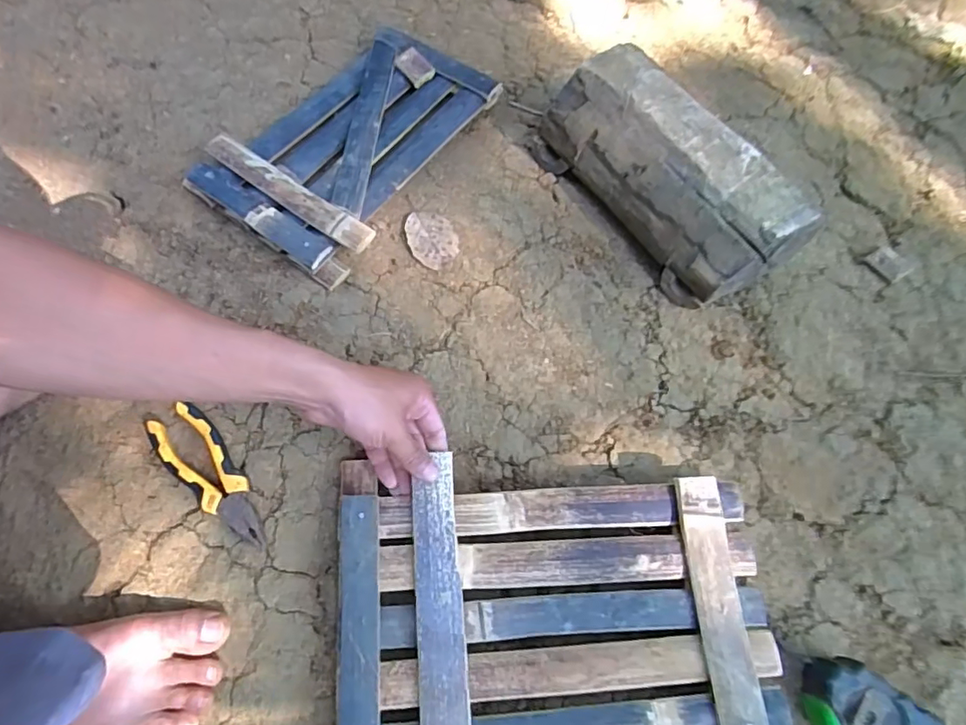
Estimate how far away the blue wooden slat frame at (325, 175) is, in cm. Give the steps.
Edge pixels: (421, 43), (257, 237)
Actual size across the view ≈ 30.7 cm
Apparent size = √((421 − 257)² + (237 − 43)²) = 254 px
Focal length ≈ 550 px
Distance from the camera = focal length × actual size ÷ apparent size = 550 × 30.7 ÷ 254 = 66.5 cm
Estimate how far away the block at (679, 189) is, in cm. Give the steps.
Edge pixels: (575, 69), (762, 275)
Actual size across the view ≈ 30.7 cm
Apparent size = √((762 − 575)² + (275 − 69)²) = 278 px
Distance from the camera = focal length × actual size ÷ apparent size = 550 × 30.7 ÷ 278 = 60.7 cm
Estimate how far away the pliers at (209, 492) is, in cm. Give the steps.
Edge pixels: (156, 418), (262, 549)
Actual size across the view ≈ 14.9 cm
Apparent size = √((262 − 156)² + (549 − 418)²) = 169 px
Distance from the camera = focal length × actual size ÷ apparent size = 550 × 14.9 ÷ 169 = 48.5 cm
